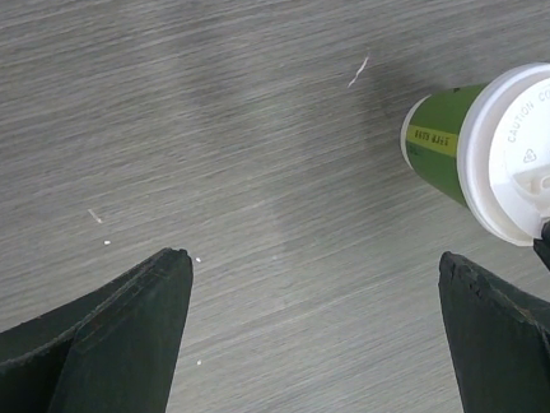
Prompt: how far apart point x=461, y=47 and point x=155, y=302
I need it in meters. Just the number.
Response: 0.290

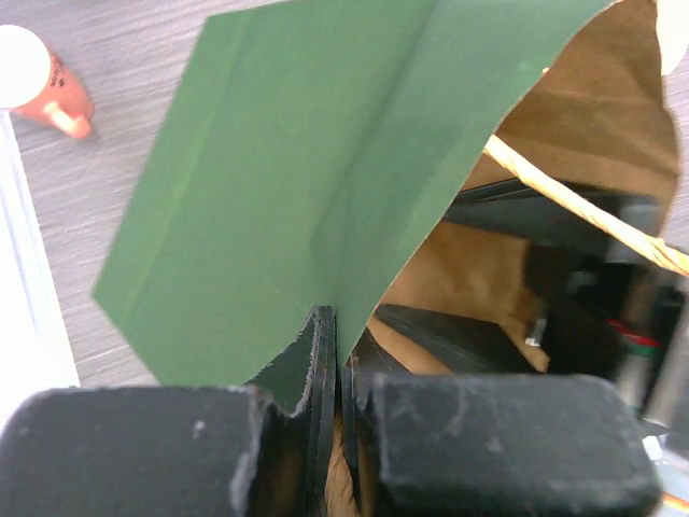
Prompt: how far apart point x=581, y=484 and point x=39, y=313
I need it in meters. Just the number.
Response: 0.524

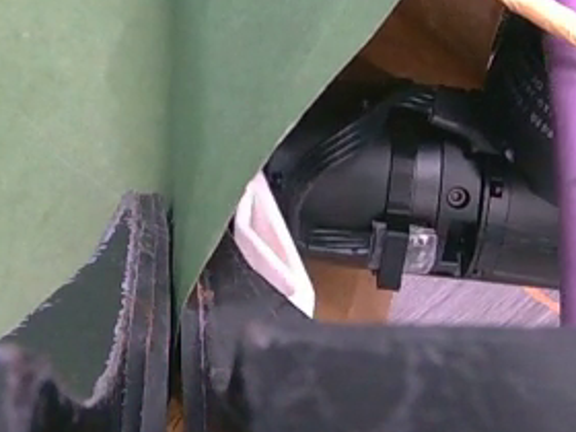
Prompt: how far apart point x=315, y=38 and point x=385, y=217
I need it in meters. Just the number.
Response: 0.114

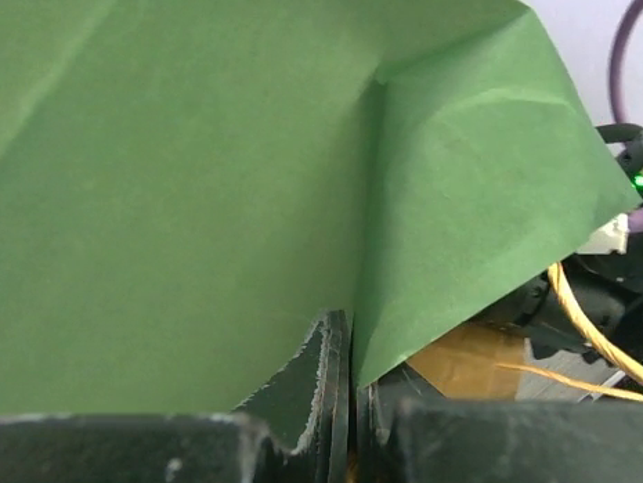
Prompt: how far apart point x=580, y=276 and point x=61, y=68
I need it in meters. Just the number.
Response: 0.230

